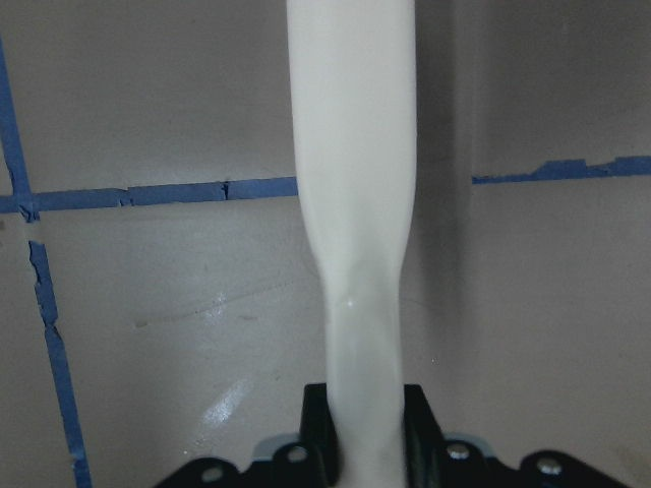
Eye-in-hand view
**From where the camera is, is the point at (50, 464) the more distant one compared to the point at (353, 245)?**
yes

**Distance of the point at (284, 456) from the lens?**
It's roughly 11.2 cm from the lens.

**Estimate the distance between the camera and the point at (479, 119).**
24.3 cm from the camera.

